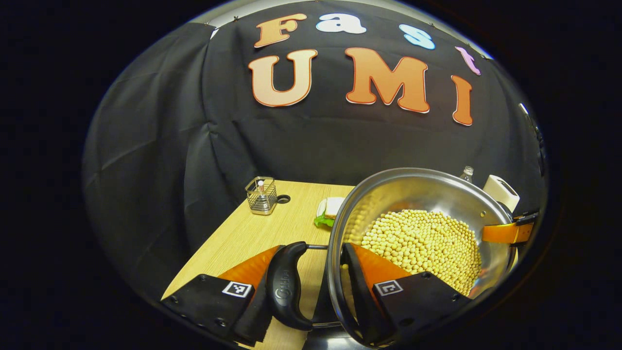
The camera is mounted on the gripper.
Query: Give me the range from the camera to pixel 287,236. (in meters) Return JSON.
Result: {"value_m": 0.366}
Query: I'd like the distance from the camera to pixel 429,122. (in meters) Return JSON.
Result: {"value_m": 0.487}
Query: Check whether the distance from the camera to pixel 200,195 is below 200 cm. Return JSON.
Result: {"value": true}
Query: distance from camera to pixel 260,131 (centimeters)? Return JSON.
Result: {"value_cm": 68.0}
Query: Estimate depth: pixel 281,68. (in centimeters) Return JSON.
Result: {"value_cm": 51.8}
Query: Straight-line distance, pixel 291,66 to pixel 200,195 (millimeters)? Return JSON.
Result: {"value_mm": 840}
